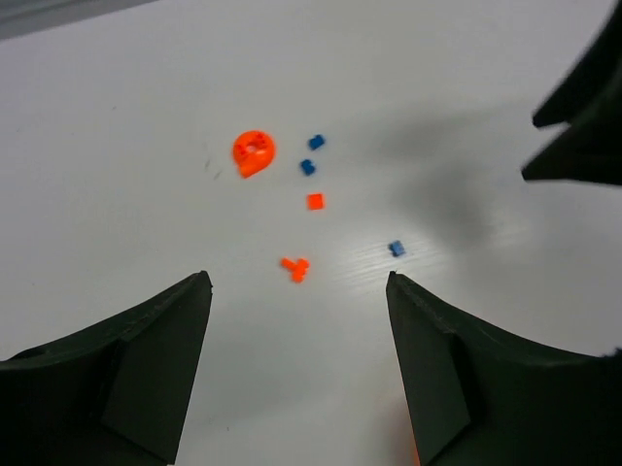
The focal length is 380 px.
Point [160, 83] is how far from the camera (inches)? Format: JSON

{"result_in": 17.0}

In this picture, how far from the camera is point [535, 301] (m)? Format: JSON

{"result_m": 0.390}

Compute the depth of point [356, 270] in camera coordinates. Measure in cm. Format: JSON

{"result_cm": 39.7}

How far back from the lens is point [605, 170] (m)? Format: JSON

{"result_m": 0.238}

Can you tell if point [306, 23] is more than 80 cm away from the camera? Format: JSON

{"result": false}

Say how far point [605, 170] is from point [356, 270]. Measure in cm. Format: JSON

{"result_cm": 22.7}

